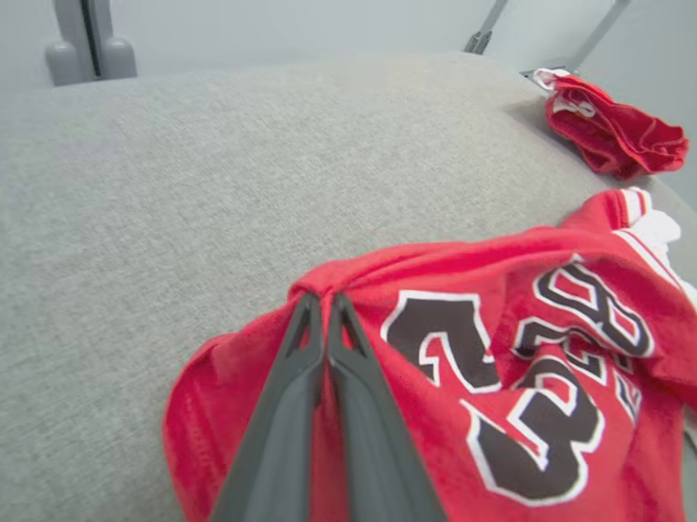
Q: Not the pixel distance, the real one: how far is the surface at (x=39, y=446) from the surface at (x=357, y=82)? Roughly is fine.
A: 0.35 m.
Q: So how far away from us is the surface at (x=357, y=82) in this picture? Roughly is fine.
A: 0.34 m.
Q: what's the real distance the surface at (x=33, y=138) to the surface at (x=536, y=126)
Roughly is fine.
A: 0.44 m.
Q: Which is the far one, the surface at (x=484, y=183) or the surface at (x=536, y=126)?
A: The surface at (x=536, y=126).
